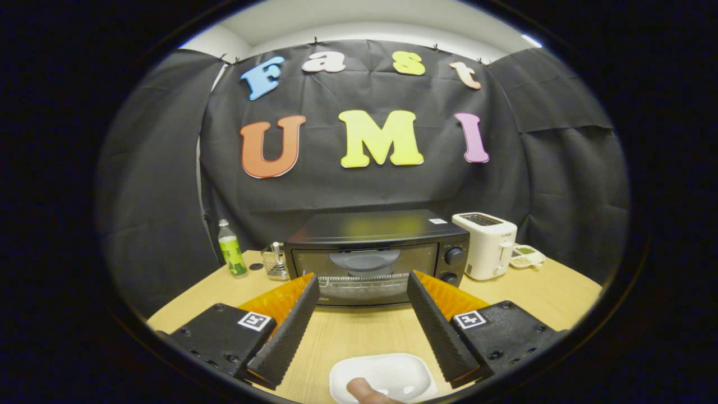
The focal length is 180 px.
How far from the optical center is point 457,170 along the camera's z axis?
72.6cm

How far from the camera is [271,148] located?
0.672 metres

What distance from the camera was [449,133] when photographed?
2.397 ft

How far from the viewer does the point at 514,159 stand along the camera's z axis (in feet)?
2.447

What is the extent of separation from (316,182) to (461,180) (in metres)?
0.627

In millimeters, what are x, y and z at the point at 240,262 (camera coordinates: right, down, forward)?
(-365, 180, 436)

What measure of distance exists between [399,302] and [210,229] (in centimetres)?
89.6

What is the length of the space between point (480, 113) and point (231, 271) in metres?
1.368

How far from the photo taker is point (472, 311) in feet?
0.216

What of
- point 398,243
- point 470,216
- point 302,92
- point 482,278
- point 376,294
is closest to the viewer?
point 398,243

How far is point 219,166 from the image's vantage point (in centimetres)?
62.8

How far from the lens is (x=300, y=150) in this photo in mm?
688

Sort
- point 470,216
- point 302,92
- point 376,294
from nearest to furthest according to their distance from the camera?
point 376,294
point 470,216
point 302,92

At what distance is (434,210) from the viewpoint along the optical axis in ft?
2.403

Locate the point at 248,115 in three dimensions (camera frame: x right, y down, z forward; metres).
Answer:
(-0.558, -0.520, 0.647)

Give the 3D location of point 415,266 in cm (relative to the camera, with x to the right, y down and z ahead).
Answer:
(9.1, 11.4, 29.5)

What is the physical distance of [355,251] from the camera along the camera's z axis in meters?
0.281

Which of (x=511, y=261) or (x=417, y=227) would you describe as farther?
(x=511, y=261)

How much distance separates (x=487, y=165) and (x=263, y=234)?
3.636 ft

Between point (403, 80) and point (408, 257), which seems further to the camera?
point (403, 80)

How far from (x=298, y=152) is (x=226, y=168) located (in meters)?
0.356

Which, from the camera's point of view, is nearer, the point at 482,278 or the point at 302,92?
the point at 482,278

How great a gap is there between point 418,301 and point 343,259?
177 mm
